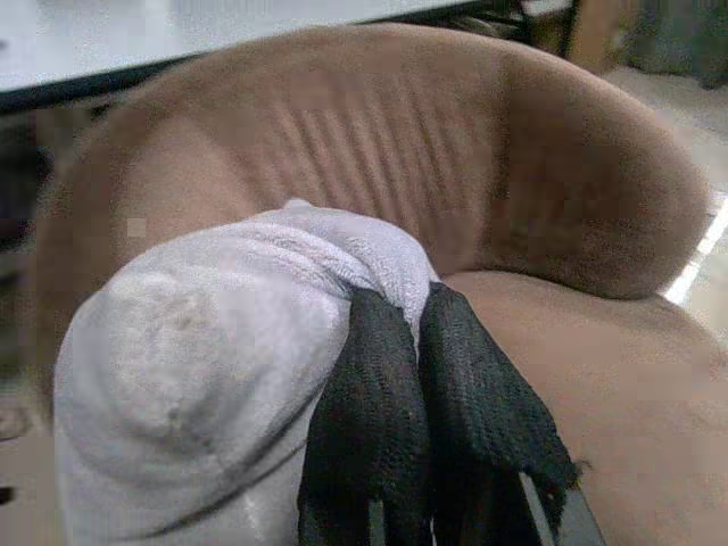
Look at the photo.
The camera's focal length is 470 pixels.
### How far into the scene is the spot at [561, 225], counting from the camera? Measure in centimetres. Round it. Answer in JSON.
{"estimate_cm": 72}

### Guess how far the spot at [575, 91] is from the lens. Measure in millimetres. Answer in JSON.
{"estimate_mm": 673}

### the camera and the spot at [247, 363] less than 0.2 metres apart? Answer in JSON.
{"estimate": true}

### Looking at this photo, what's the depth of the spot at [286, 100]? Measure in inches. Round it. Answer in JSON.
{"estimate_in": 23}

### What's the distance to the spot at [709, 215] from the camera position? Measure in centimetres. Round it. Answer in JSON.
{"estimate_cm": 67}

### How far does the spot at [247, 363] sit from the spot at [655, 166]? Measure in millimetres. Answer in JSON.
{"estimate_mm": 718}

